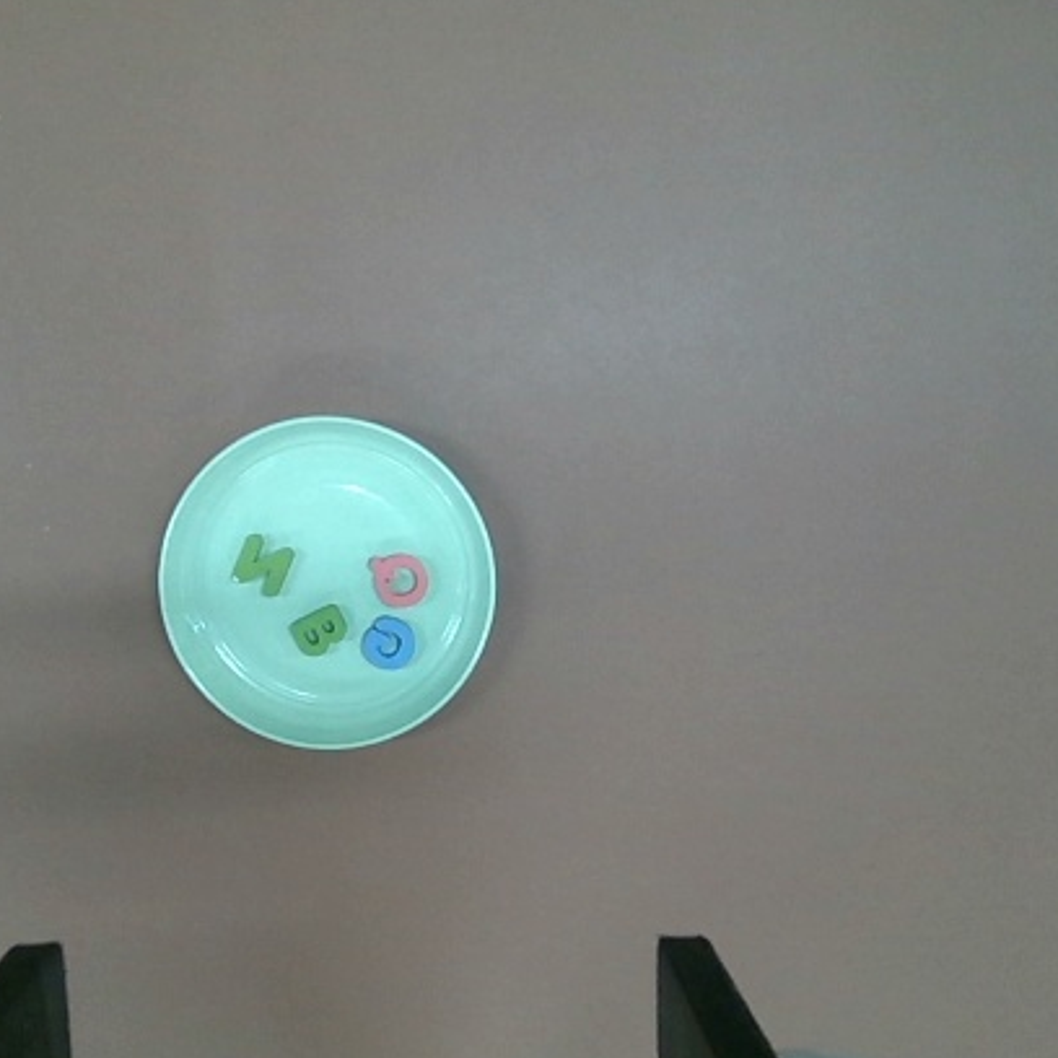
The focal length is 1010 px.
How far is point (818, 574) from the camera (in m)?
0.610
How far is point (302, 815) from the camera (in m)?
0.639
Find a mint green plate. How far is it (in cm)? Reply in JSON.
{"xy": [322, 646], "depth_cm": 61.2}
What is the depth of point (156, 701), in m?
0.629
